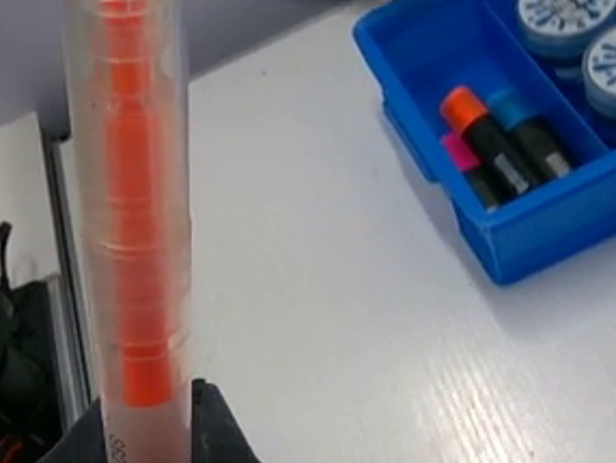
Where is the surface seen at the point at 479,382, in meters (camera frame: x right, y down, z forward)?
(0.103, 0.093, 0.531)

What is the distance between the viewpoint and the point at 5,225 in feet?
2.192

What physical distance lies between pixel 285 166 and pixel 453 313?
0.185 meters

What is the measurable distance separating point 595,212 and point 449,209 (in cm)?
10.7

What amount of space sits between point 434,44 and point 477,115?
0.067 meters

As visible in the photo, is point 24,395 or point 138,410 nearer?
point 138,410

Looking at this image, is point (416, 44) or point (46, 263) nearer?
point (416, 44)

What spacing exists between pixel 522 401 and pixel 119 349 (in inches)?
18.28

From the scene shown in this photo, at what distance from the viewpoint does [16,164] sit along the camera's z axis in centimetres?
75.0

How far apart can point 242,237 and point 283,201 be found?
4.2cm

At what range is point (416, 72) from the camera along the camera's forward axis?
65.1 cm

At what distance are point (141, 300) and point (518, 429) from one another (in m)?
0.462

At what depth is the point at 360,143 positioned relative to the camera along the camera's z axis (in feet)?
2.157

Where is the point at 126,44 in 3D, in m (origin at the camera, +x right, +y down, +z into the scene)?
(-0.015, -0.015, 0.068)

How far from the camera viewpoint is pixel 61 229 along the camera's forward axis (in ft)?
2.289

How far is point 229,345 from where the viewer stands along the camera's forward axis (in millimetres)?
593

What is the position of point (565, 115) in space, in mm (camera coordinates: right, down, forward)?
(159, -72, 562)

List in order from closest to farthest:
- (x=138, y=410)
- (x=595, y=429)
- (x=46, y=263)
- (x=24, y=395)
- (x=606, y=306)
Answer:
1. (x=138, y=410)
2. (x=595, y=429)
3. (x=606, y=306)
4. (x=24, y=395)
5. (x=46, y=263)

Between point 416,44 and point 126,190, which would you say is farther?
point 416,44

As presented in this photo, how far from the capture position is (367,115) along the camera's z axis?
670mm

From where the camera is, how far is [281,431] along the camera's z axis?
547 mm

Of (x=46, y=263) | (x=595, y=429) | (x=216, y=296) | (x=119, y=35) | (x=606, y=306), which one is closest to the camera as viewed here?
(x=119, y=35)

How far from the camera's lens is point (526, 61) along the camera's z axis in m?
0.582
